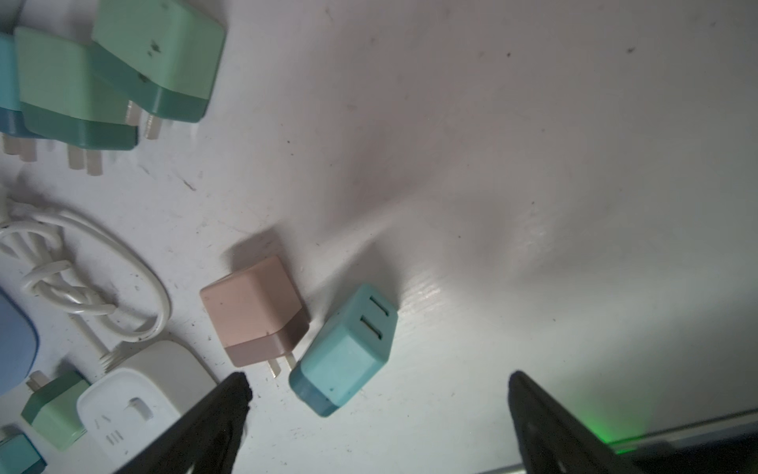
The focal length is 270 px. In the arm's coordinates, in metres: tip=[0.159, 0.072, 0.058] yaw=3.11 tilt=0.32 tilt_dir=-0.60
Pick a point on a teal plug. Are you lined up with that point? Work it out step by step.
Teal plug: pixel (344, 348)
Spot straight below the gripper: (388, 343)
Offset right in the picture ≈ -0.017 m
Offset up in the picture ≈ 0.000 m
Picture right, in the arm's axes = (cos(yaw), sin(yaw)) = (cos(3.11), sin(3.11)) = (-1.000, 0.032)
Picture up, in the arm's axes = (-sin(yaw), cos(yaw)) = (-0.032, -1.000)
Move = offset right × picture right + offset up × picture up = -0.017 × (-1.000, 0.032) + 0.000 × (-0.032, -1.000) = (0.017, -0.001) m
Goal = tip + move = (0.159, 0.072) + (0.017, -0.001) = (0.176, 0.071) m
Distance to move = √(0.017² + (-0.001)²) = 0.017 m
Lined up (within 0.02 m)? 0.017 < 0.02, so yes
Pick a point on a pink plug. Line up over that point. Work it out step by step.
Pink plug: pixel (254, 312)
Spot straight below the gripper: (388, 343)
Offset right in the picture ≈ -0.070 m
Offset up in the picture ≈ 0.001 m
Picture right, in the arm's axes = (cos(yaw), sin(yaw)) = (cos(3.11), sin(3.11)) = (-1.000, 0.032)
Picture up, in the arm's axes = (-sin(yaw), cos(yaw)) = (-0.032, -1.000)
Move = offset right × picture right + offset up × picture up = -0.070 × (-1.000, 0.032) + 0.001 × (-0.032, -1.000) = (0.070, -0.003) m
Goal = tip + move = (0.159, 0.072) + (0.070, -0.003) = (0.229, 0.069) m
Distance to move = √(0.070² + (-0.003)²) = 0.070 m
Lined up before the move (within 0.02 m)? 0.070 ≥ 0.02, so no
